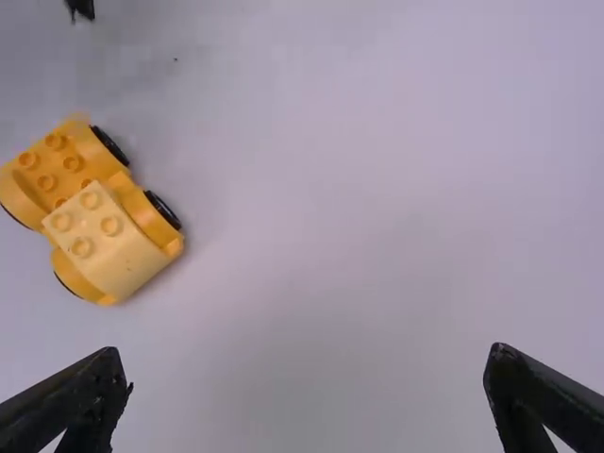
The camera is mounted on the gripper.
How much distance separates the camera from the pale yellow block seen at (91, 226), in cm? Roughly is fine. 17
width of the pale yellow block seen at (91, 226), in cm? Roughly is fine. 3
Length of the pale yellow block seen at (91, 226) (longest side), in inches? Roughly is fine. 2
